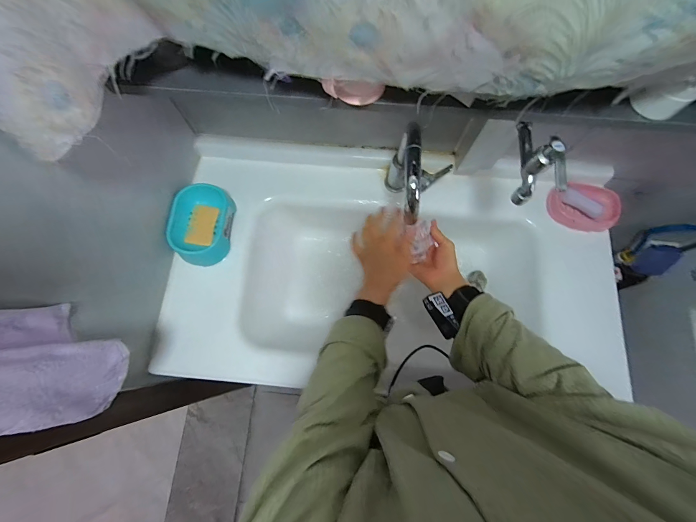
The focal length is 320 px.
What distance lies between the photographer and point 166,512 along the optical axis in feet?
4.040

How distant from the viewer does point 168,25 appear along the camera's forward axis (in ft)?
1.129

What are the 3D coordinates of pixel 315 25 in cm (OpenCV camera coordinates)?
(-3.0, -22.1, 30.1)

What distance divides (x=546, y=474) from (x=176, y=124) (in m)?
0.772

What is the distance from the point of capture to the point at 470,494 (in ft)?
0.806

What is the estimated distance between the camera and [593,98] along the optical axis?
1.291 feet

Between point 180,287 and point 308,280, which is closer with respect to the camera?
point 180,287

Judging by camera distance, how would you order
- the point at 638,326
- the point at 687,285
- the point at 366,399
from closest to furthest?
the point at 366,399
the point at 687,285
the point at 638,326

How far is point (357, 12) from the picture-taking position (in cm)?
28.3

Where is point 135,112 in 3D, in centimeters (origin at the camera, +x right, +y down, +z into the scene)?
(-35.3, -24.6, 53.3)

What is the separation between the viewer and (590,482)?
23.9 centimetres

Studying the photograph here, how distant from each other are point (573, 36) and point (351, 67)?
0.201m

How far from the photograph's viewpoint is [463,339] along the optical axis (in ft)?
1.546

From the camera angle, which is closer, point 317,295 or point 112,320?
point 112,320

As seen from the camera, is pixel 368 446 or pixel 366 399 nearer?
pixel 368 446

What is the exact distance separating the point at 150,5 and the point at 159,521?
1.632 meters

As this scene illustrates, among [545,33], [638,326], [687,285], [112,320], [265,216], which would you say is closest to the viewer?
[545,33]

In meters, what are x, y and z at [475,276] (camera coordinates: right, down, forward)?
(0.305, 0.038, 0.769)

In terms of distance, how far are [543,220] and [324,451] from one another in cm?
64.5

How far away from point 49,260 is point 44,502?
4.671 ft

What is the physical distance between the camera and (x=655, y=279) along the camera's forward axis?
1.068 meters

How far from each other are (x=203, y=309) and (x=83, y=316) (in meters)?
0.223

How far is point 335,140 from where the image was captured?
700mm
